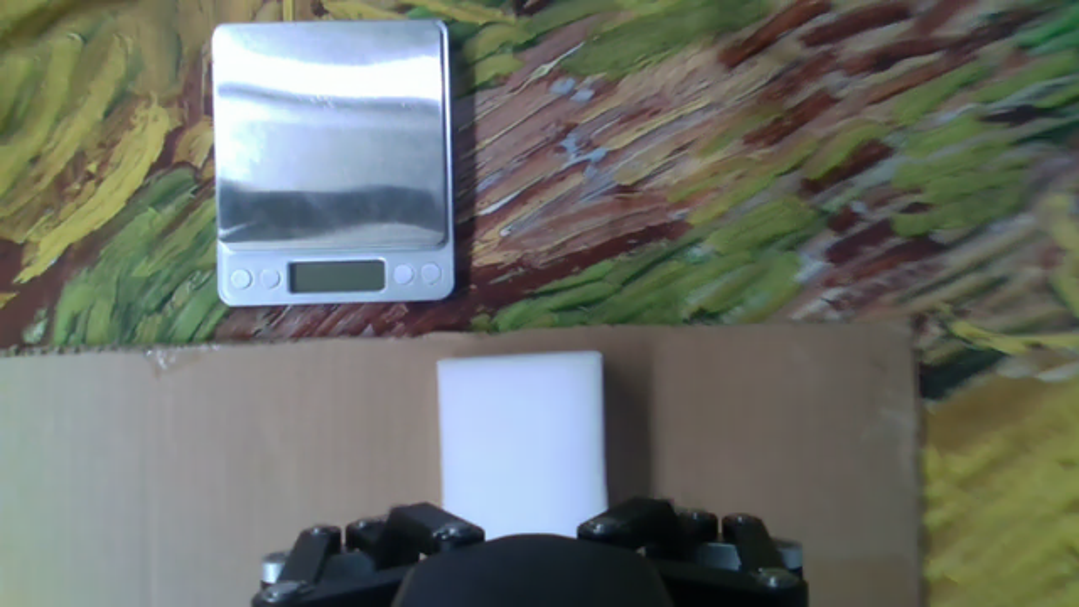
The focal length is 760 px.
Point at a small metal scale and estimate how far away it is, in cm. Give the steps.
Pixel: (331, 161)
Edge pixels: (216, 165), (450, 159)
Span in the image = sqrt((450 - 216)^2 + (165 - 159)^2) = 234 px
Actual span ≈ 10.3 cm
Depth = focal length * actual span / span in the image = 760 * 10.3 / 234 = 33.5 cm
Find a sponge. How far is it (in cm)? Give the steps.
Pixel: (523, 442)
Edge pixels: (441, 449), (604, 442)
Span in the image = sqrt((604 - 441)^2 + (449 - 442)^2) = 163 px
Actual span ≈ 6.8 cm
Depth = focal length * actual span / span in the image = 760 * 6.8 / 163 = 31.7 cm
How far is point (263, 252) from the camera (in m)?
0.339
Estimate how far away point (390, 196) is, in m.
0.338
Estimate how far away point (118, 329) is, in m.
0.348
